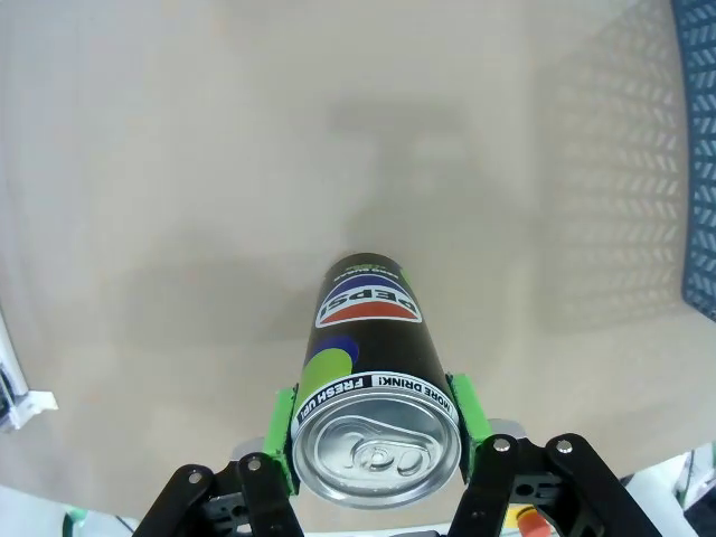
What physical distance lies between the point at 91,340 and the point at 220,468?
14.4 centimetres

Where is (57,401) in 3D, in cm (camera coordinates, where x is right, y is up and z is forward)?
(-26.3, -11.0, 27.3)

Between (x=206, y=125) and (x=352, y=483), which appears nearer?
(x=352, y=483)

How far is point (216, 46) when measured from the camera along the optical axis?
0.207 m

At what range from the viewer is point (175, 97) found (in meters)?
0.214

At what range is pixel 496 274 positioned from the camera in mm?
251

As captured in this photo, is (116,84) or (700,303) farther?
(700,303)

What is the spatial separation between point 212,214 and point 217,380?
11.6cm

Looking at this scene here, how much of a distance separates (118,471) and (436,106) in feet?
1.284

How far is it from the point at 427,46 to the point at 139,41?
18.2 cm

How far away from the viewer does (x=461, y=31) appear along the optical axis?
0.208 m

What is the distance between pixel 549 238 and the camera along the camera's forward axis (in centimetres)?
24.5

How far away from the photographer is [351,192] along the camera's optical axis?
0.234m

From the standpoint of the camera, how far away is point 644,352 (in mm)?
274

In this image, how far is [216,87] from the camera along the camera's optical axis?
214 millimetres

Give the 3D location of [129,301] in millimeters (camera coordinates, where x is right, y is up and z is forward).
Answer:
(-159, -18, 249)
